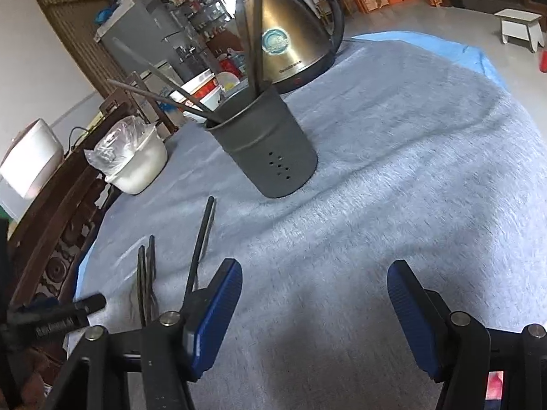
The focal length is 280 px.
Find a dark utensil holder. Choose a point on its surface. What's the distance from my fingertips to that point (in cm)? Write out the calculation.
Where the fingertips would meet: at (313, 266), depth ≈ 12.9 cm
Dark utensil holder: at (260, 133), depth ≈ 23.8 cm
Ahead = object depth - fingertip depth = 23.8 - 12.9 = 10.9 cm
Right of the fingertips ≈ -4.5 cm
Down from the fingertips ≈ -8.5 cm
Total distance = √(ahead² + right² + down²) = √(10.9² + (-4.5)² + (-8.5)²) = 14.5 cm
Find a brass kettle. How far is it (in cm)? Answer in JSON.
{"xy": [298, 49], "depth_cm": 45.1}
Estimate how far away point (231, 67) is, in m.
3.73
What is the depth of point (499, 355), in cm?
5.8
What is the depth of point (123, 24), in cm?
203.4
